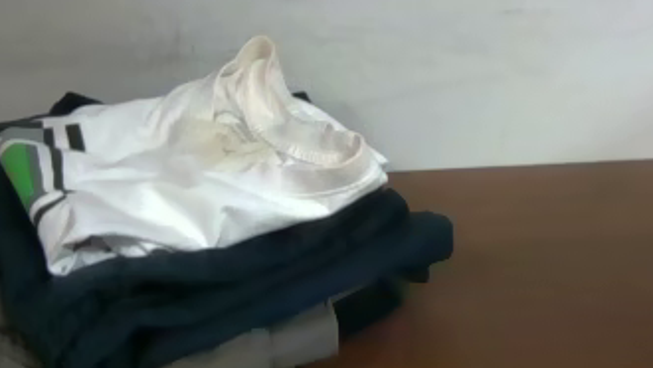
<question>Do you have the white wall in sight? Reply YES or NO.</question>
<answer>YES</answer>
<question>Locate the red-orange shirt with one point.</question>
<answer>not visible</answer>
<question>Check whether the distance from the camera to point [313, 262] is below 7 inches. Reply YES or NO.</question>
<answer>NO</answer>
